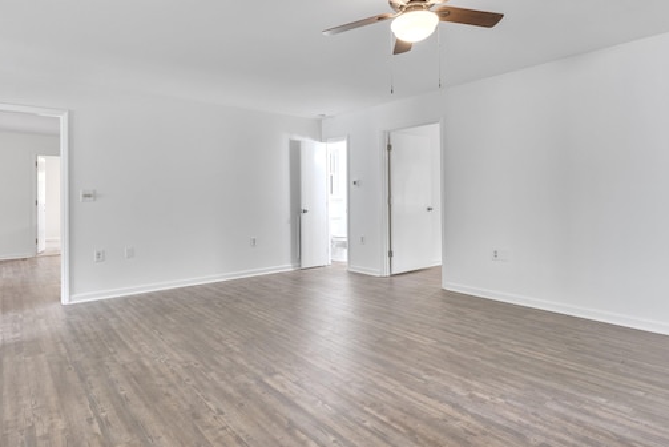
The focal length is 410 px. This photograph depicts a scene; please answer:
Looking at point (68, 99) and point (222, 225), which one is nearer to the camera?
point (68, 99)

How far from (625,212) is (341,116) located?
3.90m

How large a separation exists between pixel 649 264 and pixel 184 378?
371 centimetres

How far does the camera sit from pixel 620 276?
12.1 feet

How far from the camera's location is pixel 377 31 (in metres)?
3.11

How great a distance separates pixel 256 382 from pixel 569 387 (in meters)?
1.85

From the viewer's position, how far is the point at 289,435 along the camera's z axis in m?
1.96

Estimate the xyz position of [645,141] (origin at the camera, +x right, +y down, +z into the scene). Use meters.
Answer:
(2.55, -0.68, 3.50)

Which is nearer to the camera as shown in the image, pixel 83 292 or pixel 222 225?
pixel 83 292

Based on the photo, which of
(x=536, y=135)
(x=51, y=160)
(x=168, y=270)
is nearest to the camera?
(x=536, y=135)

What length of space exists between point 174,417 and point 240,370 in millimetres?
615

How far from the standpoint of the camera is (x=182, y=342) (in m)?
3.17

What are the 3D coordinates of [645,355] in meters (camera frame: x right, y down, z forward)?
(2.16, 0.92, 3.01)

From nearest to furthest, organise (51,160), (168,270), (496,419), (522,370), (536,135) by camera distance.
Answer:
(496,419) → (522,370) → (536,135) → (168,270) → (51,160)

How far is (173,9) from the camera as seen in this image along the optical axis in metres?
2.66

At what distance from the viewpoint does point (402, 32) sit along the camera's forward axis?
2.22 meters

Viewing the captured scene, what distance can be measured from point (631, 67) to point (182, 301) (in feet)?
15.6

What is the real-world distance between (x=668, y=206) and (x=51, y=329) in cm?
523

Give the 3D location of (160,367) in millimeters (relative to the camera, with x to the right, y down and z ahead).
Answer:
(-1169, 962, 2704)

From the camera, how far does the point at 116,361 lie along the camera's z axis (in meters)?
2.81

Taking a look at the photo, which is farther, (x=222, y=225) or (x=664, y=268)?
(x=222, y=225)

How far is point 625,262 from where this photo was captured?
12.0 feet

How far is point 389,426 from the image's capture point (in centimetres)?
205
